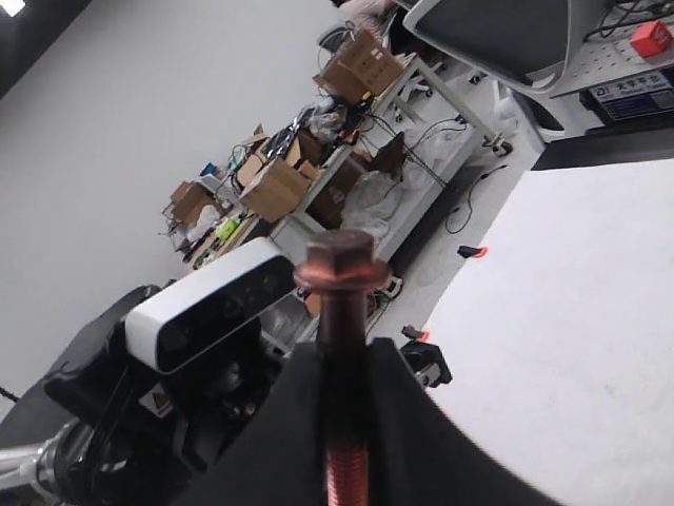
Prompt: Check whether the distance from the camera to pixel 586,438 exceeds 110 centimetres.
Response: no

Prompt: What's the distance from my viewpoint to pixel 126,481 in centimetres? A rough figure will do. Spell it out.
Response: twenty-three centimetres

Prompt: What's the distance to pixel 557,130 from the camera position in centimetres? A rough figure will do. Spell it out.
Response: one hundred sixty-four centimetres

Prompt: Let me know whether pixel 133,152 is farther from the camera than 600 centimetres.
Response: no

